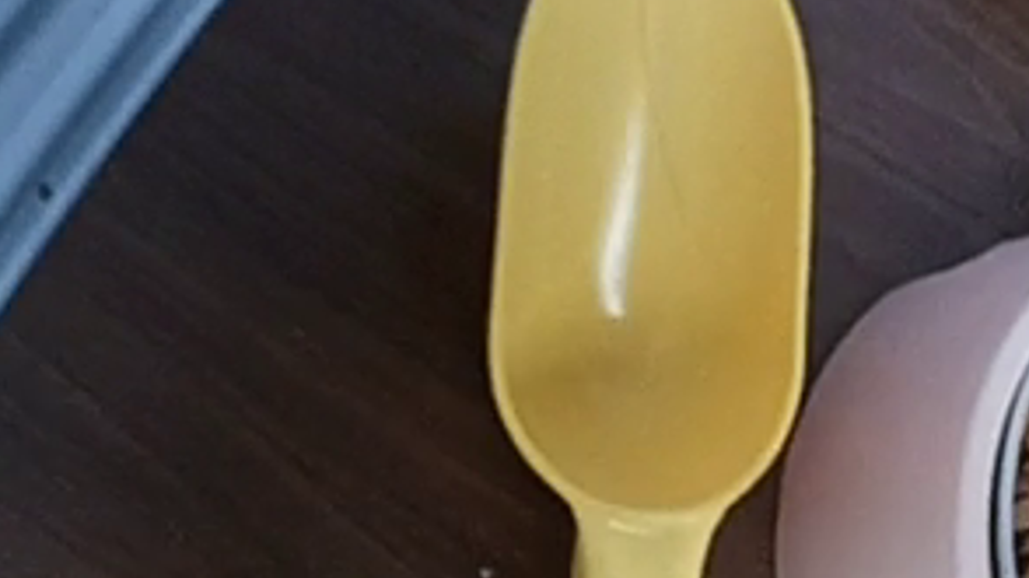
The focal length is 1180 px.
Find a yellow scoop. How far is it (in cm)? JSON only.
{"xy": [652, 222], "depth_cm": 22.0}
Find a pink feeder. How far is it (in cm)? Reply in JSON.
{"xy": [883, 572], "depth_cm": 21.9}
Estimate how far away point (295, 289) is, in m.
0.24
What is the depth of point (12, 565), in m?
0.20
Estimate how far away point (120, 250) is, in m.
0.23
